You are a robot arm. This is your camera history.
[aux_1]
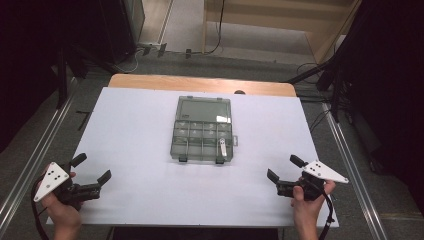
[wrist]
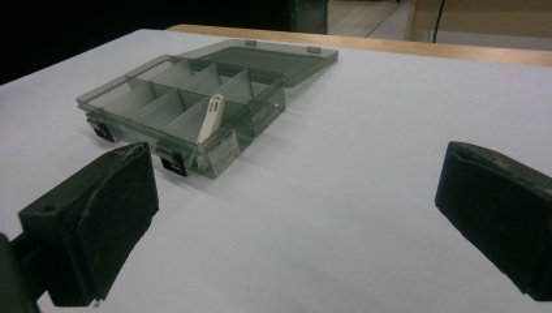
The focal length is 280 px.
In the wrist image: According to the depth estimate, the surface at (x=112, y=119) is 27.8 cm from the camera.
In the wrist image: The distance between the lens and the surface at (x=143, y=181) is 8.1 cm.
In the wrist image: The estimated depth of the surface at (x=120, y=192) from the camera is 7.0 cm.
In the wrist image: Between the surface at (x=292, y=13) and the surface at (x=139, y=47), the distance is 118.7 cm.
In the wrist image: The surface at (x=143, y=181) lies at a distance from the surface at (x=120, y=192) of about 1.1 cm.
